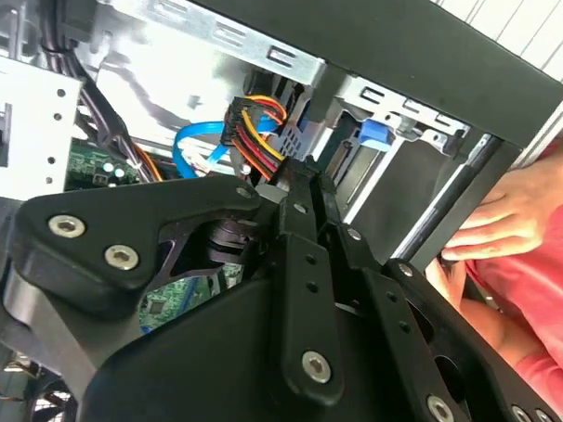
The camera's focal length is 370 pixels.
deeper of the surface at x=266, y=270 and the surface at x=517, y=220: surface at x=517, y=220
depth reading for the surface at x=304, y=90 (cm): 23.4
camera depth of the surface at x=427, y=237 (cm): 22.9
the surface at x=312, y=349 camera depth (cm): 6.6
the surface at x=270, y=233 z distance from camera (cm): 11.4
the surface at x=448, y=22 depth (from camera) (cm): 15.1
